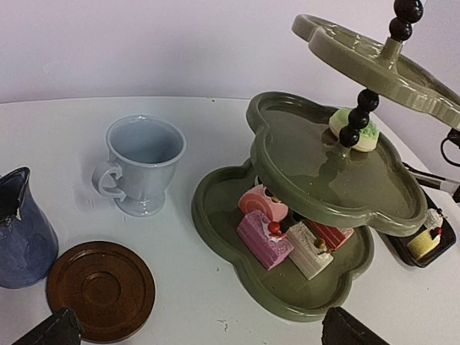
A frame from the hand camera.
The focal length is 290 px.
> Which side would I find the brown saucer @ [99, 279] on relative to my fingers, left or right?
left
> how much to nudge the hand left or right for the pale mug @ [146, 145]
left: 6.9 centimeters
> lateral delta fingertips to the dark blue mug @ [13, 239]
left: 16.7 centimeters
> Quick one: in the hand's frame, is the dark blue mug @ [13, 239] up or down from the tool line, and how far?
down: 4.9 centimeters
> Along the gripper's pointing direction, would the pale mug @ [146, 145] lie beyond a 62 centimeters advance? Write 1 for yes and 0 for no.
0
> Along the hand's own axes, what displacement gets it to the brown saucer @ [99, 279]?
left: 10.7 centimeters, down: 11.9 centimeters, forward: 13.8 centimeters
